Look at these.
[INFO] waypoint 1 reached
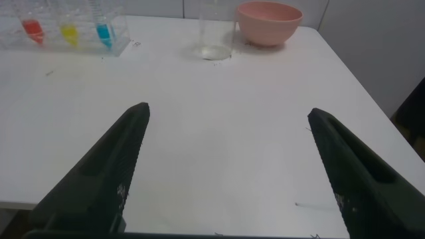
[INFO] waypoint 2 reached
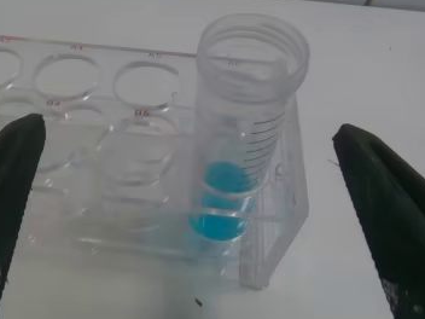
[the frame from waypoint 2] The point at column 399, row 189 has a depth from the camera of 98 millimeters.
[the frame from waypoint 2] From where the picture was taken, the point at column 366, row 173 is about 108 millimeters away.
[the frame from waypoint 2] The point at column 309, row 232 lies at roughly 218 millimeters from the camera.
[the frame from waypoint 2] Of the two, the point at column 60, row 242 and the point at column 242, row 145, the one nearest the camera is the point at column 242, row 145.
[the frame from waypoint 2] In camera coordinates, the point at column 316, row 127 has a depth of 264 millimeters.
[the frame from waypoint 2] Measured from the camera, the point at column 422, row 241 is 87 millimeters away.
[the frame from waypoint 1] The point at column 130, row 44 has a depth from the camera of 496 millimeters.
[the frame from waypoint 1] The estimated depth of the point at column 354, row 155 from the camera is 87 millimeters.
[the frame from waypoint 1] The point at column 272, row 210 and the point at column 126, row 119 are 180 millimeters apart.
